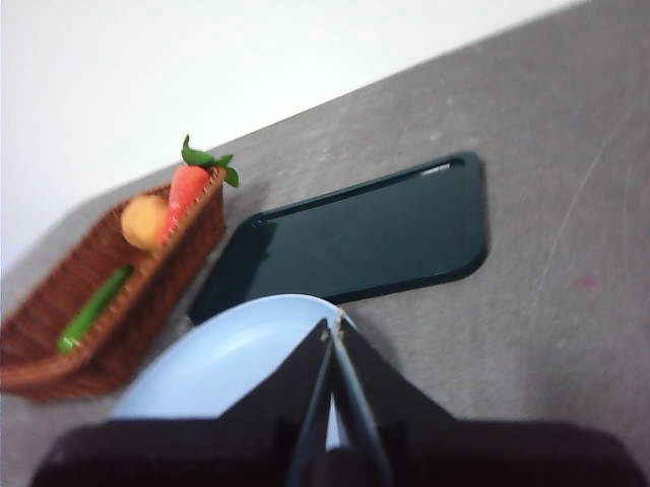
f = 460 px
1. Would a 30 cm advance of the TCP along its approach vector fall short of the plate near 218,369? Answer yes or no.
No.
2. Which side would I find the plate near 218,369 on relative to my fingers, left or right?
I'm going with left.
